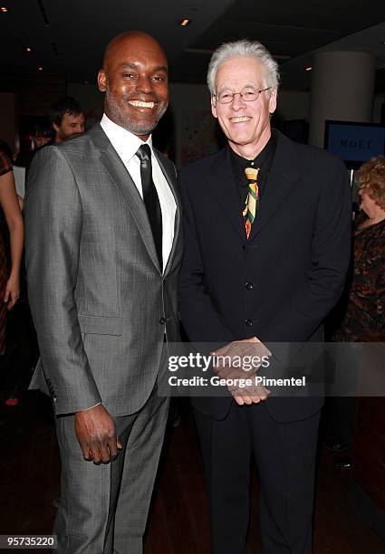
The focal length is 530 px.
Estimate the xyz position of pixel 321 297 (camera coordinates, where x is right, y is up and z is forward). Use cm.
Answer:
(40, -6, 165)

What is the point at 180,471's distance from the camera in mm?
3049

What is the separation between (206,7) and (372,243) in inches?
183

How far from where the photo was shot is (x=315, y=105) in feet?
30.1

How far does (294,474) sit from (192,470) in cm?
143

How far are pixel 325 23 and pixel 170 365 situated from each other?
21.7ft

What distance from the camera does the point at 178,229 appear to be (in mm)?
1684

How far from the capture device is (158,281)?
1596 millimetres

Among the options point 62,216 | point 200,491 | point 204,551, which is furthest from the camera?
point 200,491

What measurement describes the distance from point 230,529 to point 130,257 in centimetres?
109

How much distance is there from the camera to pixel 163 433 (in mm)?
1823

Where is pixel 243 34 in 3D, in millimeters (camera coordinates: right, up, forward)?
(735, 3512, 7680)

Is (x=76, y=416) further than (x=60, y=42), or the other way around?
(x=60, y=42)

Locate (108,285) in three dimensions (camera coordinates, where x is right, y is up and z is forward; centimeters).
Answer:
(-24, -2, 150)

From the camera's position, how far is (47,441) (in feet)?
11.0

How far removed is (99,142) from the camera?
1.55 m

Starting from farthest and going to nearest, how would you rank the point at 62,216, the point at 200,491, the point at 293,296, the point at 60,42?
the point at 60,42
the point at 200,491
the point at 293,296
the point at 62,216

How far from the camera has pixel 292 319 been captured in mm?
1653

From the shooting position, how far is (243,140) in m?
1.65

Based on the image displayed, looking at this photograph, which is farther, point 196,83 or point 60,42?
point 196,83

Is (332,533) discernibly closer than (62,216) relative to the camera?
No

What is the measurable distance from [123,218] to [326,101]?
838 centimetres

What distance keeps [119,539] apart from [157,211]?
115 centimetres
